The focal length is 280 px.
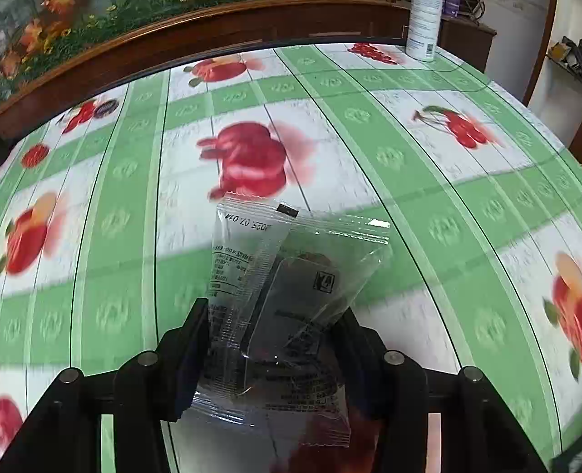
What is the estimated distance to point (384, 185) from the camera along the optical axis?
0.175 metres

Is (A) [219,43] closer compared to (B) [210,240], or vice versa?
(B) [210,240]

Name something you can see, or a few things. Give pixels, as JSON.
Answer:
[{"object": "clear snack packet", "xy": [283, 292]}]

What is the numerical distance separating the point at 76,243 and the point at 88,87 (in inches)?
37.99

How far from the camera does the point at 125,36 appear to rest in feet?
2.110

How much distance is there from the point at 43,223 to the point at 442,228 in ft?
0.985

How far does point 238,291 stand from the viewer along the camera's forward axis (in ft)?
0.330

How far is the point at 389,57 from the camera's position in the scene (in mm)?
316

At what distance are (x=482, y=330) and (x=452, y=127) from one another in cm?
18.8

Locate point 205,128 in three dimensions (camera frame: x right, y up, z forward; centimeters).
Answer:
(-7.1, 9.1, 21.6)

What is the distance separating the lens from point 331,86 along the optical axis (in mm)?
254

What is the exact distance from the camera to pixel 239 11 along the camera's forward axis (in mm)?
722

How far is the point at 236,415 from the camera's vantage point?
10.1cm

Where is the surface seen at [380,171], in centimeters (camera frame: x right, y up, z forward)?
(6.2, 4.4, 18.2)

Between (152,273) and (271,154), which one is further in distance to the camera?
(271,154)

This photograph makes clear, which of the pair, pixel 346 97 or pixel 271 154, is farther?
pixel 346 97

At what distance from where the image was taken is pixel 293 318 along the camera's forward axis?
0.099 m

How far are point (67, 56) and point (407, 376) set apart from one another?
119.8 cm
